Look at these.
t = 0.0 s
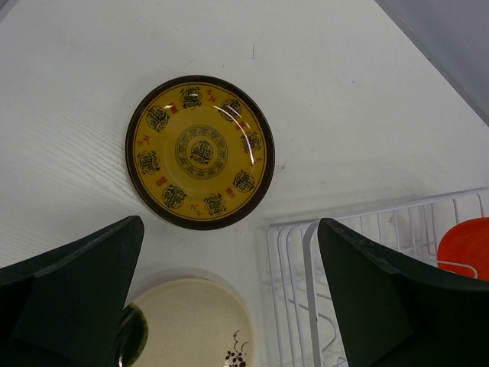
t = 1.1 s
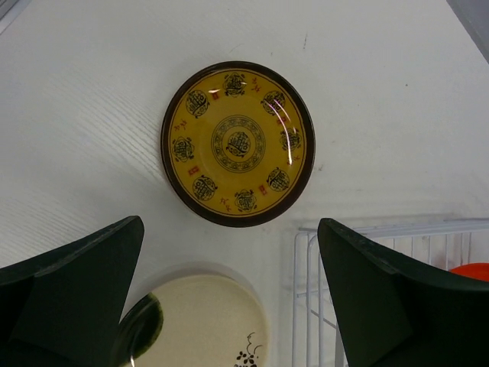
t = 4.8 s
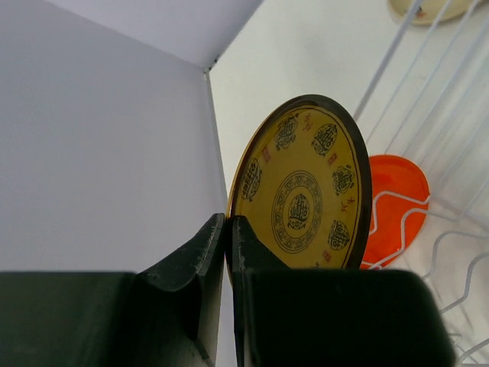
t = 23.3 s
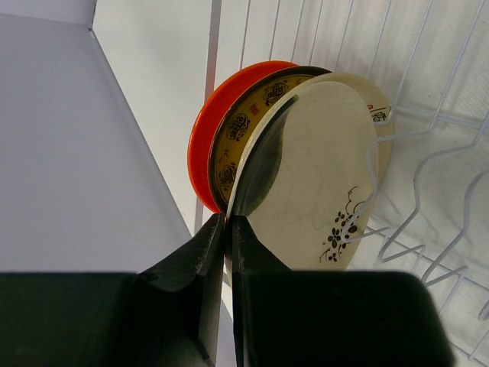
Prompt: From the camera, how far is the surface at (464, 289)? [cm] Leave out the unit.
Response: 24.7

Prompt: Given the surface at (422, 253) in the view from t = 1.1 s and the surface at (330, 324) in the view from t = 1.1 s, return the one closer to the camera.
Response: surface at (330, 324) in the view from t = 1.1 s

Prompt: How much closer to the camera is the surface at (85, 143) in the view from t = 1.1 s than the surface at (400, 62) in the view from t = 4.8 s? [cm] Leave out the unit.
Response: 13.1

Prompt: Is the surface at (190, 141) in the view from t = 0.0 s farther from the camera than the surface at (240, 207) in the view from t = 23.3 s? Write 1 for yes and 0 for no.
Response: 1

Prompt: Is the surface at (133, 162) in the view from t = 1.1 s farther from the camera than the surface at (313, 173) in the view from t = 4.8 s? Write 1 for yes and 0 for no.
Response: 1

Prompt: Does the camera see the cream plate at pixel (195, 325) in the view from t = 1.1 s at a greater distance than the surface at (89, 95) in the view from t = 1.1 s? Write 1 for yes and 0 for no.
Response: 1

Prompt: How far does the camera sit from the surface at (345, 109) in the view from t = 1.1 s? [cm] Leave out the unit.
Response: 32.9

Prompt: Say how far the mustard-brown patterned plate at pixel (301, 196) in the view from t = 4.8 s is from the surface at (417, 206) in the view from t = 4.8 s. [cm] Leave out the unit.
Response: 18.7

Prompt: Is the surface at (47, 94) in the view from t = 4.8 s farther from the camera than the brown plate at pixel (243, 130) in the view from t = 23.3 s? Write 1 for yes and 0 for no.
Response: 1

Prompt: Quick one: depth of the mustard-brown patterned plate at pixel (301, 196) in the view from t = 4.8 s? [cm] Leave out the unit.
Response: 19.0

